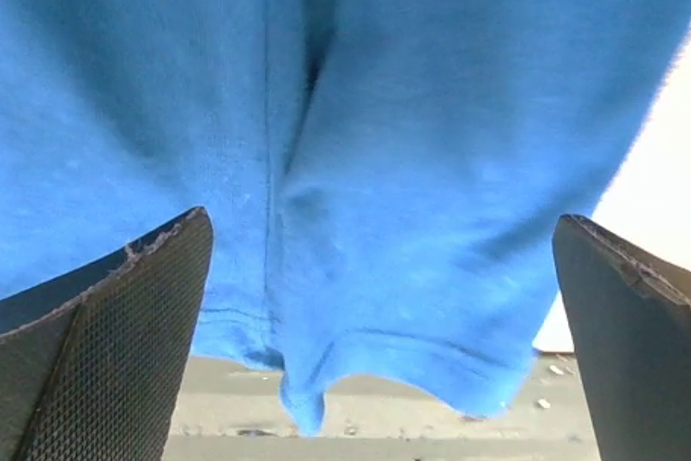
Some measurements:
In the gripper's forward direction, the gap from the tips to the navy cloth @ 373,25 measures 4.1 centimeters.
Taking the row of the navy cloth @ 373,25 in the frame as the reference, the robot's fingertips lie below it.
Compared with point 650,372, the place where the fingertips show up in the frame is higher.
